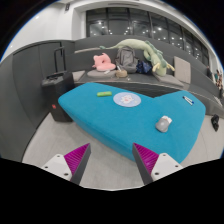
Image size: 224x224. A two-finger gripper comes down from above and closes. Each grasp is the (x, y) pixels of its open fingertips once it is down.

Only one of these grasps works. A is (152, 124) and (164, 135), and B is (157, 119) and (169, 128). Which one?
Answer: B

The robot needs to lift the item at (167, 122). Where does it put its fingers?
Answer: [[157, 120], [169, 128]]

